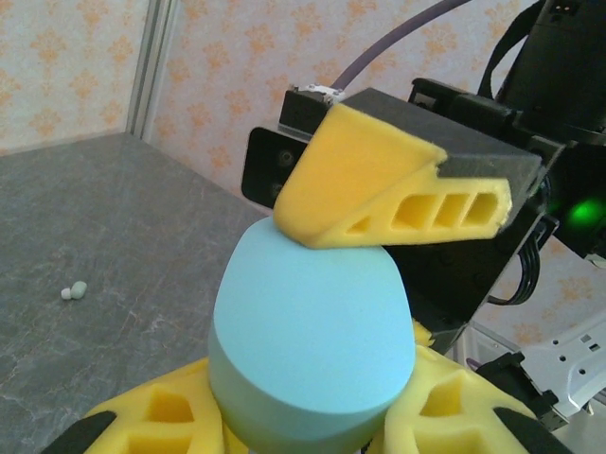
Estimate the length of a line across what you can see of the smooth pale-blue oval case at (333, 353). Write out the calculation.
Real size ≈ 3.7 cm
Edges: (213, 321), (410, 374)
Size in pixels = √((410 - 213)² + (374 - 321)²) = 204 px
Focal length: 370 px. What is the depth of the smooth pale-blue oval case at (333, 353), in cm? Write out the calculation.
Distance from the camera = focal length · real size / size in pixels = 370 · 3.7 / 204 = 6.7 cm
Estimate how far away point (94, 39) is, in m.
0.622
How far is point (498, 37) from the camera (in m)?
0.555
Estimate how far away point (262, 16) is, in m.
0.657
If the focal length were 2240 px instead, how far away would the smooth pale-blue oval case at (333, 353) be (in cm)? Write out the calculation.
Distance from the camera = focal length · real size / size in pixels = 2240 · 3.7 / 204 = 40.6 cm
